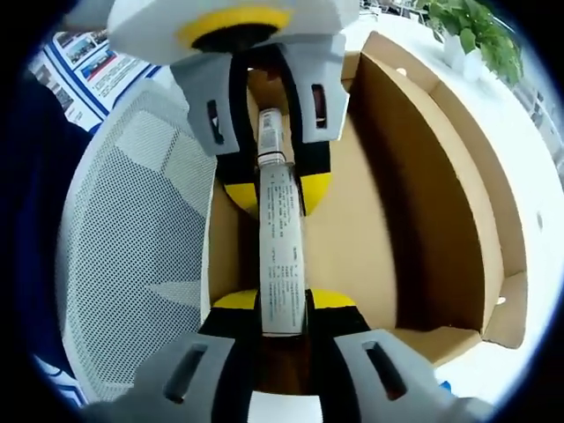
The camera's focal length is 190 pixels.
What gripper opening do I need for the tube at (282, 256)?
0.028 metres.
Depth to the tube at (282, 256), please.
0.113 metres.
